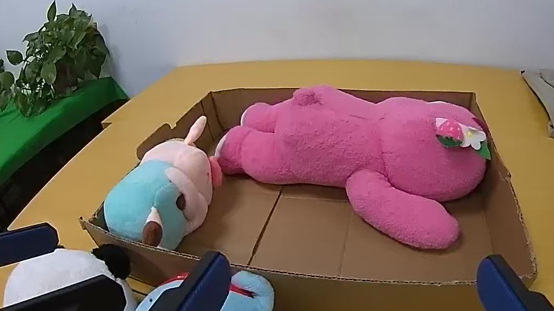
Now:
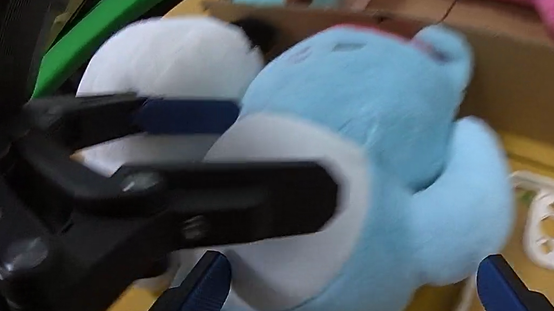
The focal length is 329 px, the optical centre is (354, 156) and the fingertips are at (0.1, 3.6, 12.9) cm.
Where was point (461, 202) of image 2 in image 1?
out of view
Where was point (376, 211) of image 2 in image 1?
out of view
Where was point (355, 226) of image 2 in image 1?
out of view
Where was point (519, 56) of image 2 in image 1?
[304, 284]
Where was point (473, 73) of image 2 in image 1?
[275, 300]
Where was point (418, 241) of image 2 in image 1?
out of view
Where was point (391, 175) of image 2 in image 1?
out of view
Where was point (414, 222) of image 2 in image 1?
out of view
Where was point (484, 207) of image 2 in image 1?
out of view
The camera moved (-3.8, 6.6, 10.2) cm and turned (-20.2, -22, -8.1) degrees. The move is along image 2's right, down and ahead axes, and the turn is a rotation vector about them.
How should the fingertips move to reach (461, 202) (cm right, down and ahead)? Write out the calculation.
Match in image 1: out of view, so can't triangulate
Depth by eye ~ 13.0 cm
Right of the camera ~ 4.4 cm
Down from the camera ~ 1.9 cm
From the fingertips = (right, down, depth) - fingertips = (4.4, 1.9, 13.0) - (0.1, 3.6, 12.9) = (4.3, -1.7, 0.1) cm
Would the fingertips close on that exact spot? maybe
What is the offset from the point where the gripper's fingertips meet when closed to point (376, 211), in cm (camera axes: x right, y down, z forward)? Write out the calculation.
Match in image 1: out of view, so can't triangulate
Depth by eye ~ 11.6 cm
Right of the camera = (x - centre x) * depth / focal length = (376 - 354) * 11.6 / 329 = 0.8 cm
Down from the camera = (y - centre y) * depth / focal length = (211 - 156) * 11.6 / 329 = 1.9 cm
From the fingertips = (right, down, depth) - fingertips = (0.8, 1.9, 11.6) - (0.1, 3.6, 12.9) = (0.7, -1.7, -1.3) cm
Would the fingertips close on that exact spot? no
